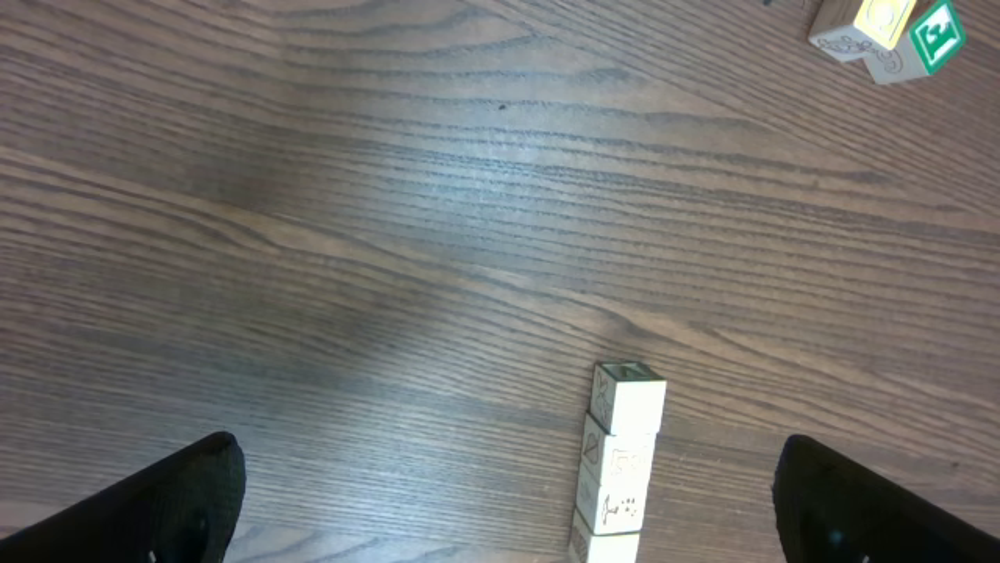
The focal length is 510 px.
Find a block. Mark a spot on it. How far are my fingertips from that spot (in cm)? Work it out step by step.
Where the fingertips would meet: pixel (497, 462), depth ≈ 9.5 cm
Block: pixel (630, 388), depth ≈ 26.8 cm
Ahead = object depth − fingertip depth = 26.8 − 9.5 = 17.3 cm
Right of the fingertips ≈ 6.8 cm
Down from the fingertips ≈ 2.2 cm
Distance = √(ahead² + right² + down²) = √(17.3² + 6.8² + 2.2²) = 18.7 cm
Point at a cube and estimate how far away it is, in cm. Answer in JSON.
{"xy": [932, 41], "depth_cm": 26.7}
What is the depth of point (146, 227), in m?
0.227
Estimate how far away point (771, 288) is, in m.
0.312
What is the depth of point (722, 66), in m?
0.276
